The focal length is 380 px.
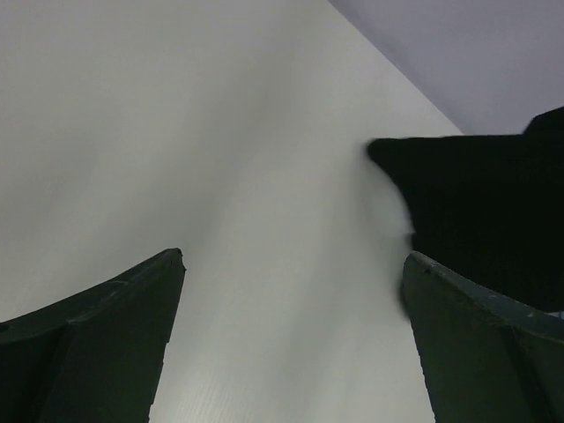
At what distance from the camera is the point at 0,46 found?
32.0 centimetres

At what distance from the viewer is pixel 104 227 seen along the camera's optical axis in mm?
325

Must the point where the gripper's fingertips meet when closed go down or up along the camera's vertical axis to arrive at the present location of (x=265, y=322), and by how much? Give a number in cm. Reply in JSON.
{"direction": "down", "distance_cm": 9.2}

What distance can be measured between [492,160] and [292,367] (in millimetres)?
301

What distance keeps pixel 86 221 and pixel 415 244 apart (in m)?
0.406

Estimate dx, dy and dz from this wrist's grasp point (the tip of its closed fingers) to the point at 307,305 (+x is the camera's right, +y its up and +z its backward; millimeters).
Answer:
(26, -83, -265)

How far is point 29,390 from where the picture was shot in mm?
65

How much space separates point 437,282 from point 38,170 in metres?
0.319

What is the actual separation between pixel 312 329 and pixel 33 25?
393mm

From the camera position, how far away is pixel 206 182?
0.387 meters

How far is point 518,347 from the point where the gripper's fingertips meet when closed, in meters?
0.089

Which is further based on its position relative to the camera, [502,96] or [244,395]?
[502,96]

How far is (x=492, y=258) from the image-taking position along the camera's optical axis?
1.393 feet

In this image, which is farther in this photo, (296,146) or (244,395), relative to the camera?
(296,146)

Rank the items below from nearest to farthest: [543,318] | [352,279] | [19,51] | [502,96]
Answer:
[543,318] < [19,51] < [352,279] < [502,96]

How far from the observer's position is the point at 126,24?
38.7cm

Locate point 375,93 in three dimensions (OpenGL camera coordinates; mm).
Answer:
(144, 180, -579)

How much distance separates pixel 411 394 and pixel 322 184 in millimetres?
280

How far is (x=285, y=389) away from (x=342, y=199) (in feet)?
0.756

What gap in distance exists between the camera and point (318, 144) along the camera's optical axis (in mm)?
485

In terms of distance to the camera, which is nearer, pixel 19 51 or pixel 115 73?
pixel 19 51

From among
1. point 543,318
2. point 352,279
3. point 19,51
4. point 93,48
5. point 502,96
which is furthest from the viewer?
point 502,96

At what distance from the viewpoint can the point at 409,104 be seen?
0.619 m

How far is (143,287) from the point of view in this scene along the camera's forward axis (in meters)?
0.111

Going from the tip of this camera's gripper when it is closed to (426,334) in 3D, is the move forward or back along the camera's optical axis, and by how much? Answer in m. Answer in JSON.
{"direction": "back", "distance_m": 0.029}

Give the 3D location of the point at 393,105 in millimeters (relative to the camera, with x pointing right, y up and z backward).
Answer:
(176, 168, -596)

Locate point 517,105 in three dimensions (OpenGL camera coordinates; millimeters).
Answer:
(391, 176, -617)
